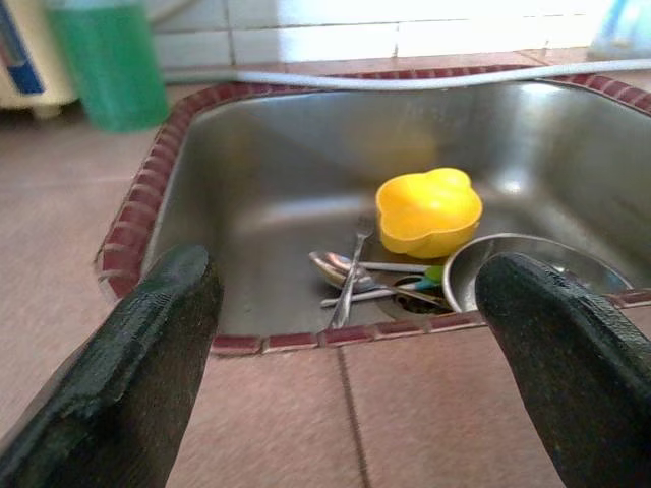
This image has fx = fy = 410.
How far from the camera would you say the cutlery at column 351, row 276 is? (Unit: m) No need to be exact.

About 0.39 m

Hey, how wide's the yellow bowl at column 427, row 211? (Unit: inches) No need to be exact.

About 4 in

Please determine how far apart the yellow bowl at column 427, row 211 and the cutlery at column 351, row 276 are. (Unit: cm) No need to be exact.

About 11 cm

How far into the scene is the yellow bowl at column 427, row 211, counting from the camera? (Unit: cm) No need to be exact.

About 42 cm

